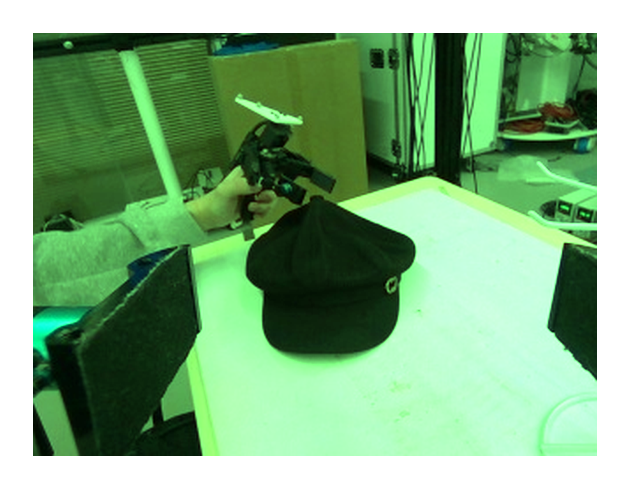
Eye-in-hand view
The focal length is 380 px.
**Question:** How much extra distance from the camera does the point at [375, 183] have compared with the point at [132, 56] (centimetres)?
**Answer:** 85.1 centimeters.

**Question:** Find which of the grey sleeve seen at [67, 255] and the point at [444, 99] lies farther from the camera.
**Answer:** The point at [444, 99].

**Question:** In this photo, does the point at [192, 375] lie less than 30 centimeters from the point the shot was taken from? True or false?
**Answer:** False.

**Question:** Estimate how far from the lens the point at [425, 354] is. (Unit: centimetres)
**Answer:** 40.2 centimeters.

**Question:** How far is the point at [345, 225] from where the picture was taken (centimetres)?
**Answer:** 48.9 centimeters.

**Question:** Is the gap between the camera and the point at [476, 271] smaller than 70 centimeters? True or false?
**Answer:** True.

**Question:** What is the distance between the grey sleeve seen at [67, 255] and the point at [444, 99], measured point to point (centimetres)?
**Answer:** 139.7 centimeters.

